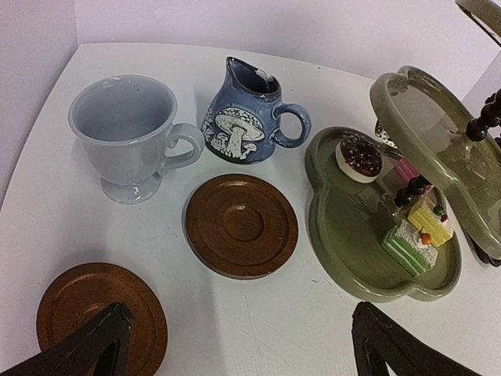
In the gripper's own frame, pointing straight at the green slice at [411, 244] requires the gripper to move down.
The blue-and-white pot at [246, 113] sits 0.264 meters from the camera.
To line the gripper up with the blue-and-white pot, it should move 0.004 meters to the right and 0.038 meters up.
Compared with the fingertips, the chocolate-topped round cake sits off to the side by 0.145 meters to the right.
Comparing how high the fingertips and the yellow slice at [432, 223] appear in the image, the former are lower.
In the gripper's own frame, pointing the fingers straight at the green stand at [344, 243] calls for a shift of 0.110 meters to the right and 0.085 meters down.
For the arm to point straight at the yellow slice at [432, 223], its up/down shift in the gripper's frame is 0.083 meters down.
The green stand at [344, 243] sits 0.208 meters from the gripper's fingertips.
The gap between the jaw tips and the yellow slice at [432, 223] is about 0.318 meters.
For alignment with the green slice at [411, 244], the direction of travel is right.
